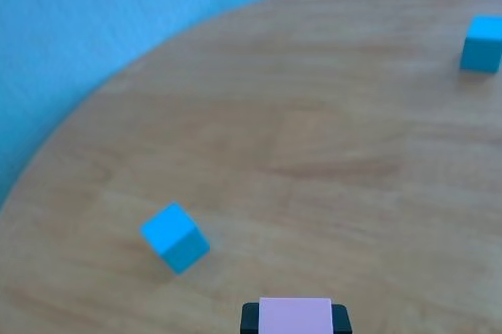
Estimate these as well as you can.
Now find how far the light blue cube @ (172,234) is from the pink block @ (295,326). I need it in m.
approx 0.135 metres

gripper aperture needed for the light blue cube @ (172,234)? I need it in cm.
Just about 4.2 centimetres.

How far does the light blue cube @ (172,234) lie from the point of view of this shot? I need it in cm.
26.0 centimetres from the camera.

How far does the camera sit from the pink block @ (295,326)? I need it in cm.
Estimated at 15.1 centimetres.

